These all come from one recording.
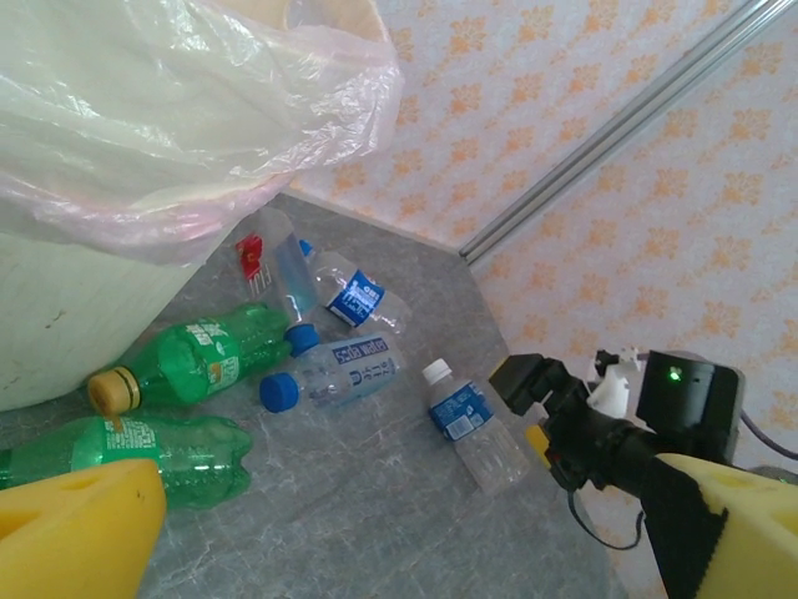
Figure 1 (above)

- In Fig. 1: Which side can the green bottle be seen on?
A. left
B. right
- A
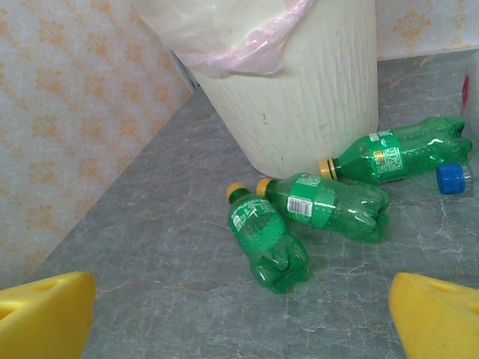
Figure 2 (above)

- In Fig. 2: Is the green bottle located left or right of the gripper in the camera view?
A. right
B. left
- A
